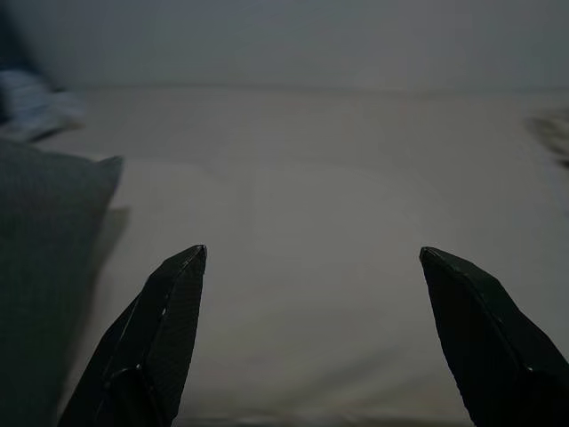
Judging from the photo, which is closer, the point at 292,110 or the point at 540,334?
the point at 540,334

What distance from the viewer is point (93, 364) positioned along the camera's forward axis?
0.223ft

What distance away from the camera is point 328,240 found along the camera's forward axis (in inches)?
16.65

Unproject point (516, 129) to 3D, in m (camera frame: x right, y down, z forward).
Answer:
(0.550, -0.184, 0.848)

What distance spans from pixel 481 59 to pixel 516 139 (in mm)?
234

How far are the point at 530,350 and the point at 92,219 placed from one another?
0.327 m

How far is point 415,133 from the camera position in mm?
833

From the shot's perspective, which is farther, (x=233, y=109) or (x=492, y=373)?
(x=233, y=109)

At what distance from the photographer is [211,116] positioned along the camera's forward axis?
34.31 inches

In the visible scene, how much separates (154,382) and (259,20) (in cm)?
94.5

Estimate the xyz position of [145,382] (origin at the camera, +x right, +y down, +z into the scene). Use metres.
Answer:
(-0.025, 0.032, 0.066)

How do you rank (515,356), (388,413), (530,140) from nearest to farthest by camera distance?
(515,356) → (388,413) → (530,140)

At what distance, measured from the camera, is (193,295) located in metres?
0.097

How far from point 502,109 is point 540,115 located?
0.083m

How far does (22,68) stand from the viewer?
93.1 cm

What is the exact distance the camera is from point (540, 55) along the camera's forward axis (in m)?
0.895

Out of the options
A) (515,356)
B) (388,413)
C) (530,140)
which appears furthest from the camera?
(530,140)

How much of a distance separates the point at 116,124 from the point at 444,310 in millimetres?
906

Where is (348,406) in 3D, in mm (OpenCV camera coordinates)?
(57, 174, 315)

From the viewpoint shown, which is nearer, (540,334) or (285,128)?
(540,334)

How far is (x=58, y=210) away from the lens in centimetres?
28.1

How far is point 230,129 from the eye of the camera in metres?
0.832

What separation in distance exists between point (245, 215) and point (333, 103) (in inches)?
23.05
